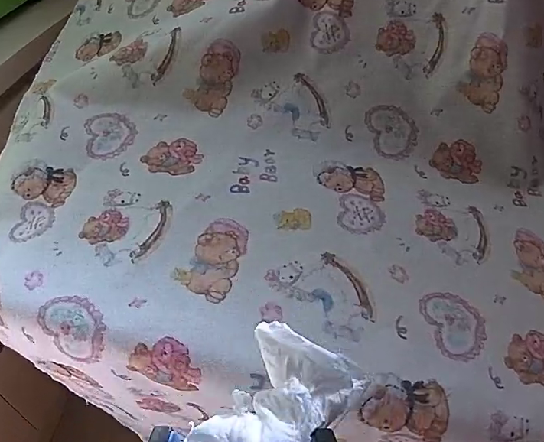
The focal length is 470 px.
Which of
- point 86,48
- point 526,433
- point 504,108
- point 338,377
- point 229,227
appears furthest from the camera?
point 86,48

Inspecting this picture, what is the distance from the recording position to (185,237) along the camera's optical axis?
0.724ft

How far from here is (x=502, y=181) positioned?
0.900 ft

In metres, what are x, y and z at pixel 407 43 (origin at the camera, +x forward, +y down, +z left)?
(0.275, -0.115, -0.085)

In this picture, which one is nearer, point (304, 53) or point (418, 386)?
point (418, 386)

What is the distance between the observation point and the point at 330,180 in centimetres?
25.8

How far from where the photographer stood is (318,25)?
28.3 cm

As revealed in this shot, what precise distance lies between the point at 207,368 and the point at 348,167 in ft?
0.48

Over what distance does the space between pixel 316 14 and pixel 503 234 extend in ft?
0.57

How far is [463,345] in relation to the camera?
18.9 cm

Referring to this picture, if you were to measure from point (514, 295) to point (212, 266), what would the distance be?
149mm

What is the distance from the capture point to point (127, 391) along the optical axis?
213 millimetres

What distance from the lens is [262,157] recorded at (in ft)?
0.88

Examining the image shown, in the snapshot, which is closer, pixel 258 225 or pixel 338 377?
pixel 338 377

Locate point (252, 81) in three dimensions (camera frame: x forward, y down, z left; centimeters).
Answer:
(28.7, -8.8, 1.1)

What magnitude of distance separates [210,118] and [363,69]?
0.326ft

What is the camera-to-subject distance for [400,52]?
0.28 meters

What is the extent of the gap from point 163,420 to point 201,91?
0.662ft

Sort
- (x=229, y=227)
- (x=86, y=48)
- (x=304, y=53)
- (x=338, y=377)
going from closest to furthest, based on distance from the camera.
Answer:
(x=338, y=377) → (x=229, y=227) → (x=304, y=53) → (x=86, y=48)

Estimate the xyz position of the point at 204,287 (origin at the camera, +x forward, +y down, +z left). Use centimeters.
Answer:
(20.1, 2.9, 2.9)

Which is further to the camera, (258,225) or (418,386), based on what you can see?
(258,225)

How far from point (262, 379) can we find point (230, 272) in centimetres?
5.3

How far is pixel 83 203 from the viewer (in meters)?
0.23
